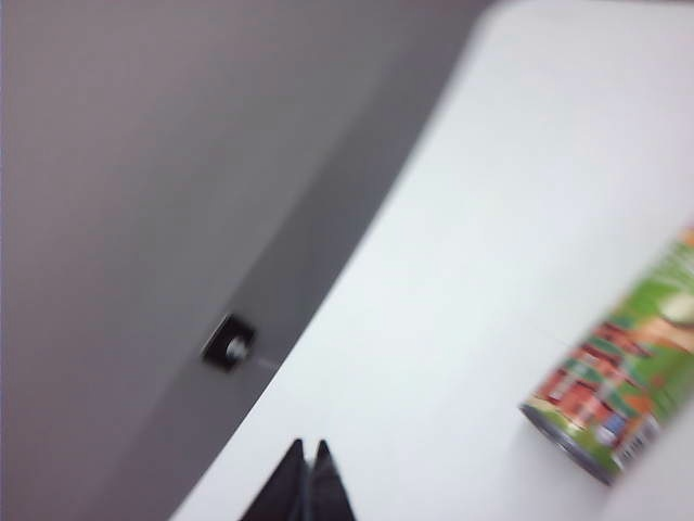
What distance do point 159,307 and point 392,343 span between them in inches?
18.35

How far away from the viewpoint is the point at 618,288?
1.257 feet

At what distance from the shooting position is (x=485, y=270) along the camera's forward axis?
434 mm

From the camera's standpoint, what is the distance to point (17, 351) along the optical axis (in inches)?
24.09

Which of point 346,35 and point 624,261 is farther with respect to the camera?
point 346,35

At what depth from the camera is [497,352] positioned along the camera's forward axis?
15.52 inches

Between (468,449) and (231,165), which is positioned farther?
(231,165)

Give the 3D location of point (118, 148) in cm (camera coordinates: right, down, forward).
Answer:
(-29.6, -14.2, 61.7)

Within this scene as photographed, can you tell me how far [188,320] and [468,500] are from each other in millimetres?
589

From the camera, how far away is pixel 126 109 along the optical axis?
60.6 cm

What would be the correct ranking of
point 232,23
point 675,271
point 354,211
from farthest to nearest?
1. point 354,211
2. point 232,23
3. point 675,271

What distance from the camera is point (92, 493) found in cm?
78.6

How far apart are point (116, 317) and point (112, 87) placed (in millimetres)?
315

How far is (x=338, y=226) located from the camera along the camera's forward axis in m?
1.036

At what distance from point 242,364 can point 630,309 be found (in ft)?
2.560

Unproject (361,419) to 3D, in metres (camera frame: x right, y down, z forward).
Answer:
(0.004, 0.131, 0.410)

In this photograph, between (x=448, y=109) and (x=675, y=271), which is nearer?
(x=675, y=271)

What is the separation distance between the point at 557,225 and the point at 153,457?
780 millimetres

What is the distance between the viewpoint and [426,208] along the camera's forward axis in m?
0.491

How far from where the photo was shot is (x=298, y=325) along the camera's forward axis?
3.451 feet

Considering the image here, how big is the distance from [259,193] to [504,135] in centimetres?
45.5

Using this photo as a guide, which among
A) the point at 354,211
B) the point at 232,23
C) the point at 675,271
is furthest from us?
the point at 354,211

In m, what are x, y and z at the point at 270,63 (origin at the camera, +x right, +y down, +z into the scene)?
(-0.130, -0.300, 0.749)
